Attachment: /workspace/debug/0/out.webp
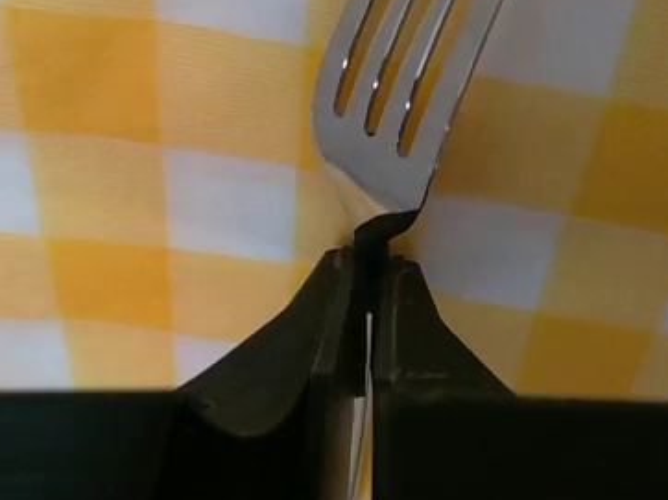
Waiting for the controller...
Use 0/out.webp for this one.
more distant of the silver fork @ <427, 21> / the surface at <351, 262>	surface at <351, 262>
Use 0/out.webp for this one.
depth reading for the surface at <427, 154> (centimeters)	12.6
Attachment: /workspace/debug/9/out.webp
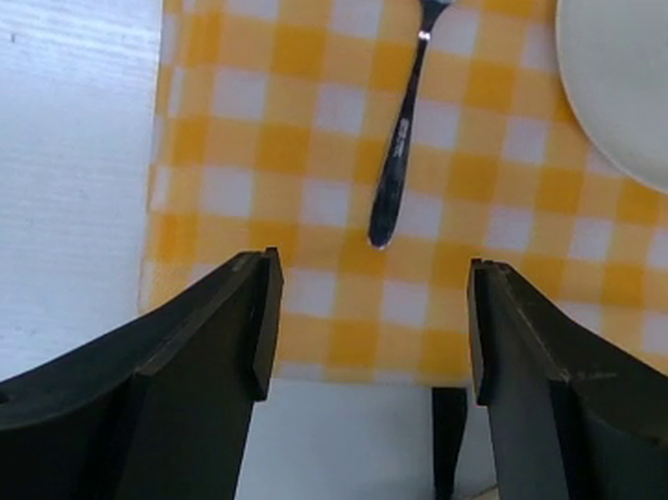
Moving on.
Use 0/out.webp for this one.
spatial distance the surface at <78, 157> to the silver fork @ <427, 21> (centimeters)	7.3
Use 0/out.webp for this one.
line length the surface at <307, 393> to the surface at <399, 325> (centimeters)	2.6
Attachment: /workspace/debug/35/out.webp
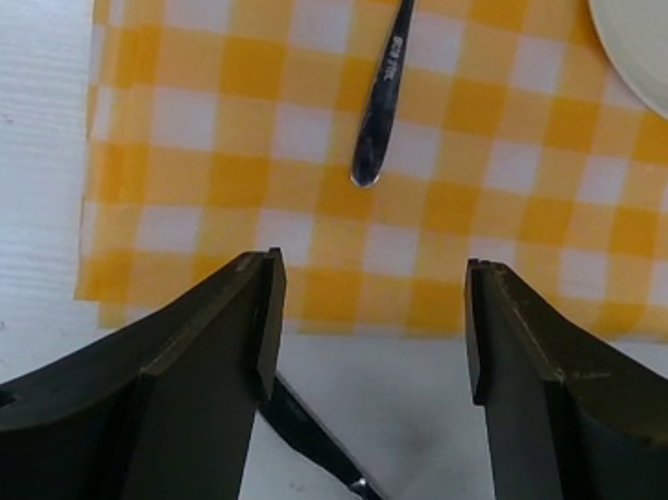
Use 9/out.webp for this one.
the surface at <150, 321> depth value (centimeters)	11.0
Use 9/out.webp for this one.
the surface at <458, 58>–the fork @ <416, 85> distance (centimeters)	2.7
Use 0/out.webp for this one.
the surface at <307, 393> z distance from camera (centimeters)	8.2
